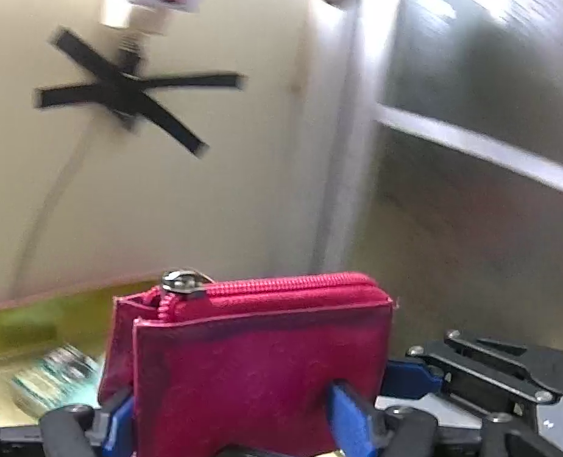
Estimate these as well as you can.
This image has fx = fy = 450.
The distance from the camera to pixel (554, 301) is 454 millimeters.
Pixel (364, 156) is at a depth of 562 millimeters.
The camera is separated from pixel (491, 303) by 502 millimeters.
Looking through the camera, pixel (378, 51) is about 527 millimeters away.
